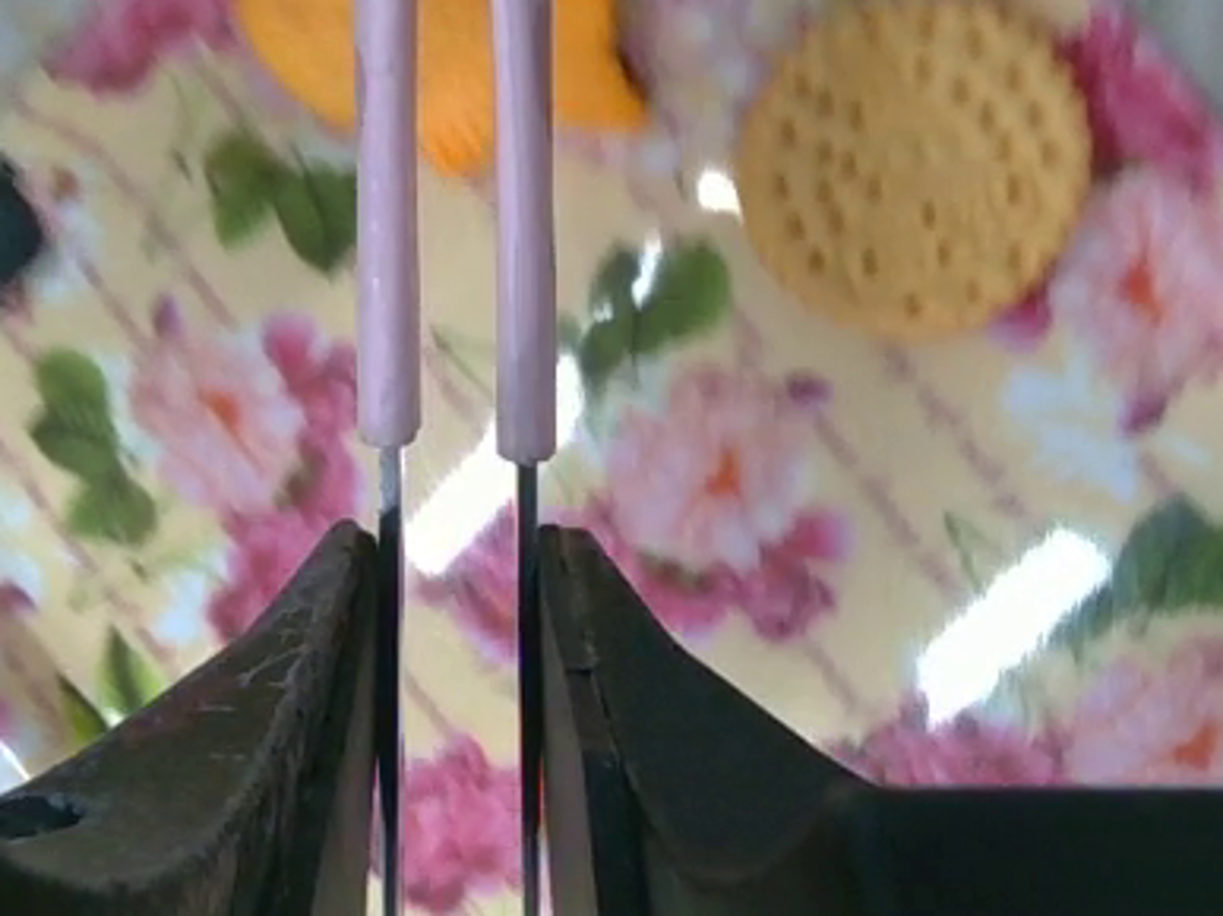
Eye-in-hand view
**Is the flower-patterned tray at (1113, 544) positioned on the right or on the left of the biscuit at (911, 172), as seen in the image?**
Right.

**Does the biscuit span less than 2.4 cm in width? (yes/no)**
No.

